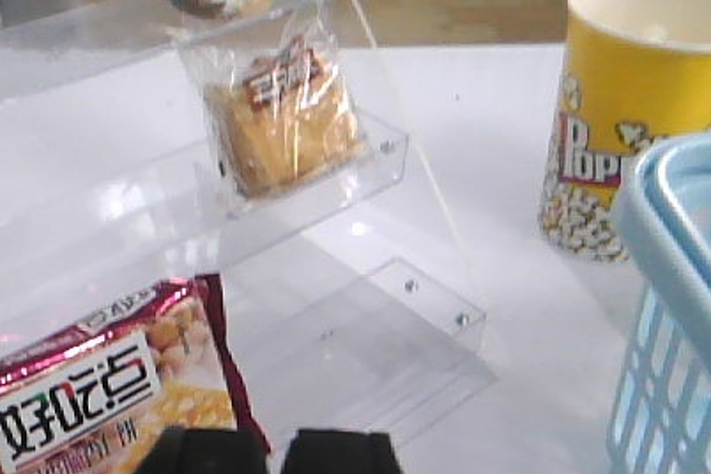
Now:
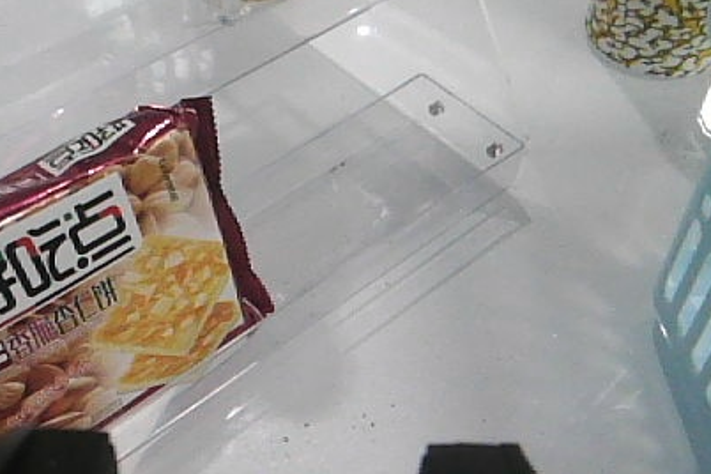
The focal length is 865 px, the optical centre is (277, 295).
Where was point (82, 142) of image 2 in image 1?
[113, 307]
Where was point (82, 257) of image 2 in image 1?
[110, 400]
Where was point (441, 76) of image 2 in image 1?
[414, 260]
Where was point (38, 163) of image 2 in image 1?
[76, 324]
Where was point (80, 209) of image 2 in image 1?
[111, 360]
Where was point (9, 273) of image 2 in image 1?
[50, 412]
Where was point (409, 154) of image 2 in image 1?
[389, 324]
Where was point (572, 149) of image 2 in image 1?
[530, 319]
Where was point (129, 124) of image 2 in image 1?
[152, 293]
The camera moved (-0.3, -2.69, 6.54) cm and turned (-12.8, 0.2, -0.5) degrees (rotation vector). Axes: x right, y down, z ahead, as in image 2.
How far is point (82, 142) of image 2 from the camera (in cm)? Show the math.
Same point in image 1: (113, 307)
Lens distortion: small
Corrected for the turn = (113, 307) rotated by (12.8, -0.2, 0.5) degrees = (107, 109)
Disparity in y = 109 − 142 = -33 px
Pixels from centre = 109 − 295 = -186 px
Depth = (focal length × move down − pixels from centre × move ahead) / disparity = (865 × (-2.69) − (-186) × 6.54) / (-33) = (-2326.85 − (-1216.44)) / (-33) = -1110.41 / (-33) = 33.6 cm
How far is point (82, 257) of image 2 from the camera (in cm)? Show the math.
Same point in image 1: (110, 400)
Lens distortion: small
Corrected for the turn = (110, 400) rotated by (12.8, -0.2, 0.5) degrees = (107, 204)
Disparity in y = 204 − 257 = -53 px
Pixels from centre = 204 − 295 = -91 px
Depth = (focal length × move down − pixels from centre × move ahead) / disparity = (865 × (-2.69) − (-91) × 6.54) / (-53) = (-2326.85 − (-595.14)) / (-53) = -1731.71 / (-53) = 32.7 cm
